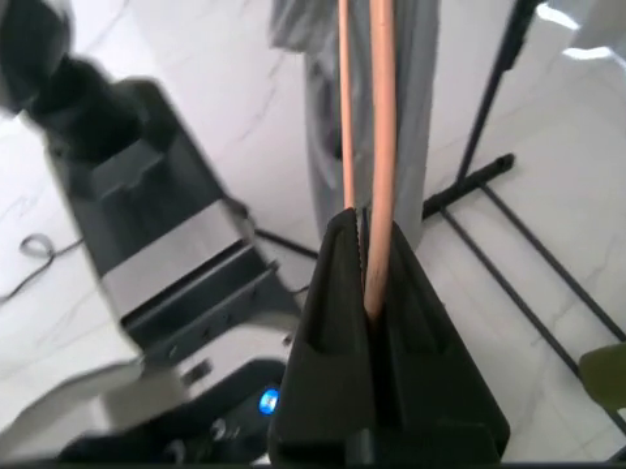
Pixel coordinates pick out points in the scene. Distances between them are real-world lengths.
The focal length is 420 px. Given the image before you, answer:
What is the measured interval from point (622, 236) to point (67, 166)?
125.9cm

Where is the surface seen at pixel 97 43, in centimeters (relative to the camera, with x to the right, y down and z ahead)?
(-80.6, -71.5, 158.2)

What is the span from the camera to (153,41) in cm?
156.7

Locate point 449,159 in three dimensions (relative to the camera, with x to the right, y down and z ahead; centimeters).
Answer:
(40.9, -22.5, 125.1)

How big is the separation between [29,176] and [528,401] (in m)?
1.55

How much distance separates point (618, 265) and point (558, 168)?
1.031 ft

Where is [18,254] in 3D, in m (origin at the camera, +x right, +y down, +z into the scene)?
(-0.849, 0.059, 1.228)

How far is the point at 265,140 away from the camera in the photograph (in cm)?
133.9

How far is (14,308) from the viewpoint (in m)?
1.16

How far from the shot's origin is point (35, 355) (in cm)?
109.6

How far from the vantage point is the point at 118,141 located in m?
0.44

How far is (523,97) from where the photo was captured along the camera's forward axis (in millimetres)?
1319

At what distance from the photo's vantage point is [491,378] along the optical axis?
0.97m

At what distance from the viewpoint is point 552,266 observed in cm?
107.0

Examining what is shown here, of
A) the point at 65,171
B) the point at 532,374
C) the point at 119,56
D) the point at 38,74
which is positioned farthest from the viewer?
the point at 119,56

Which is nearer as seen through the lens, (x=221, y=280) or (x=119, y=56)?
(x=221, y=280)

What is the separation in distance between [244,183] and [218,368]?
95.7 cm

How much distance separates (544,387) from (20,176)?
160.7 centimetres

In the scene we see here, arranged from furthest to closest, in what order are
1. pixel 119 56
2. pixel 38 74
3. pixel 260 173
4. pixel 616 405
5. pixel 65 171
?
1. pixel 119 56
2. pixel 260 173
3. pixel 616 405
4. pixel 65 171
5. pixel 38 74

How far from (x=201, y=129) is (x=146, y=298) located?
42.66 inches

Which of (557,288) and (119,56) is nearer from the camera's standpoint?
(557,288)

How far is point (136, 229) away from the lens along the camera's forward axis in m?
0.42

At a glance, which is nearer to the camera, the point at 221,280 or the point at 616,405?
the point at 221,280
